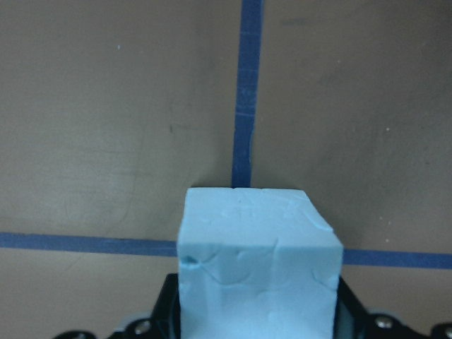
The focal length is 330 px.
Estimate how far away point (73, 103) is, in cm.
16.0
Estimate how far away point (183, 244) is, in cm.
11.6
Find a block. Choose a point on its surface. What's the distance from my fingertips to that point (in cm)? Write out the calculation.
Where the fingertips would meet: at (251, 287), depth ≈ 16.0 cm
Block: at (259, 254), depth ≈ 11.7 cm
Ahead = object depth − fingertip depth = 11.7 − 16.0 = -4.3 cm
Right of the fingertips ≈ 0.0 cm
Down from the fingertips ≈ -2.7 cm
Total distance = √(ahead² + right² + down²) = √((-4.3)² + 0.0² + (-2.7)²) = 5.1 cm
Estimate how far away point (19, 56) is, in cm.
15.4
